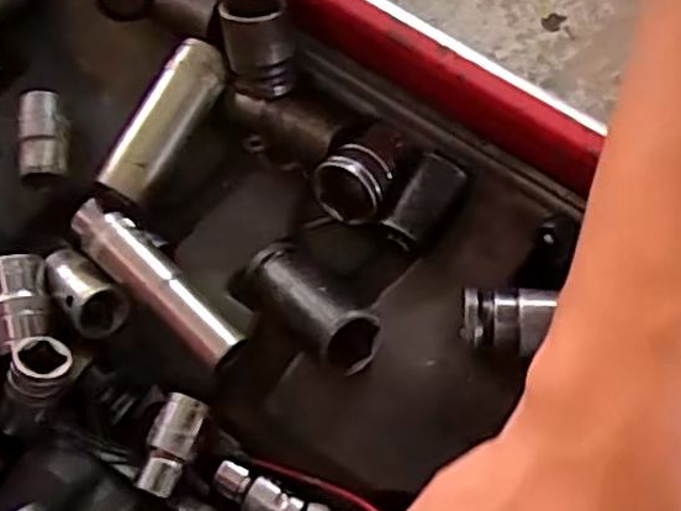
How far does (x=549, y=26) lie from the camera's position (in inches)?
45.41

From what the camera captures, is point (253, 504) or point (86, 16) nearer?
point (253, 504)

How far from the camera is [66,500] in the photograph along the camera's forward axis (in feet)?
1.038

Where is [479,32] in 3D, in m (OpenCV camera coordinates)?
(0.195, -0.313, 1.141)

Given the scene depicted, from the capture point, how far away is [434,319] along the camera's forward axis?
0.326 meters

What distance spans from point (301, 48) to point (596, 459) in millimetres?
220

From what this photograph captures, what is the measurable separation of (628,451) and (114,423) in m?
0.205

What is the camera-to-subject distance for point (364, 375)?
1.055 ft

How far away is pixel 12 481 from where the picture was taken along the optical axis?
0.311 meters

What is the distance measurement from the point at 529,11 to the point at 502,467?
1.036 meters

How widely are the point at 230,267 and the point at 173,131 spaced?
0.064 m

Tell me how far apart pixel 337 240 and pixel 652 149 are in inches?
6.28

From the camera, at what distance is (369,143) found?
0.348m

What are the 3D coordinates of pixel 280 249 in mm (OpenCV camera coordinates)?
(-25, -2, 336)

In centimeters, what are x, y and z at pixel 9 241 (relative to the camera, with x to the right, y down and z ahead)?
(-14.2, -0.6, 35.4)

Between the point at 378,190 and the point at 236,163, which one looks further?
the point at 236,163

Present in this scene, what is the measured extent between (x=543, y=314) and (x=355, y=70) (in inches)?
5.32

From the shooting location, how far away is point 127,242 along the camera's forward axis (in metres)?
0.326

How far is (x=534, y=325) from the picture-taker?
0.994ft

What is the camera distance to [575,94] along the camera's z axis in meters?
1.094

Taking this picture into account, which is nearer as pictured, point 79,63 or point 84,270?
point 84,270
